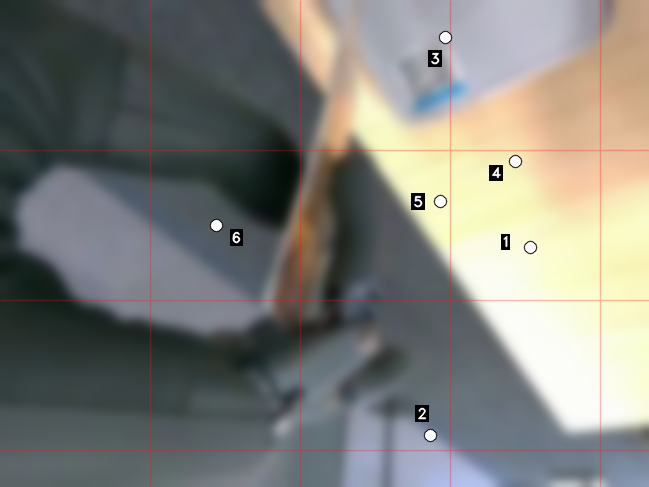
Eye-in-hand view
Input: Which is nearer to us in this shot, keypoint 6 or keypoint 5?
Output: Keypoint 5
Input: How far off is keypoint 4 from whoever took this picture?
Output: 23.9 cm
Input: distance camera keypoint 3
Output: 16.5 cm
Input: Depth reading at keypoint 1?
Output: 28.6 cm
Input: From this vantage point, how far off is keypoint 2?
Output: 264.6 cm
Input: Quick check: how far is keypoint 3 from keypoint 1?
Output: 17.0 cm
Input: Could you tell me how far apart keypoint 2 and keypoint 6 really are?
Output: 196.0 cm
